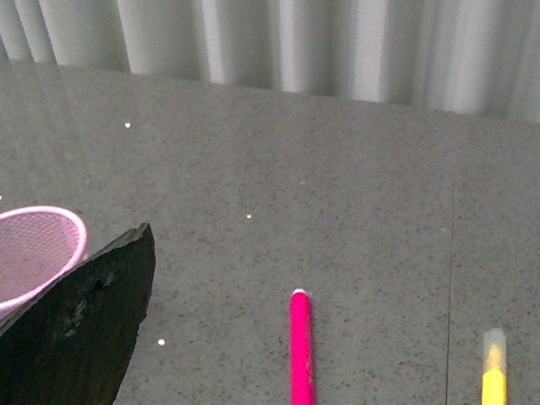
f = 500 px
Must the end effector translate rightward to align with the yellow marker at (494, 367)? (yes/no)

yes

Figure out the distance from the fingertips to the pink pen. No need to be exact. Reply in plain English.

The gap is 26 centimeters.

The yellow marker at (494, 367): how far in front of the fingers, along the direction the hand points? No need to be exact. Reply in plain English.

14 centimeters more.

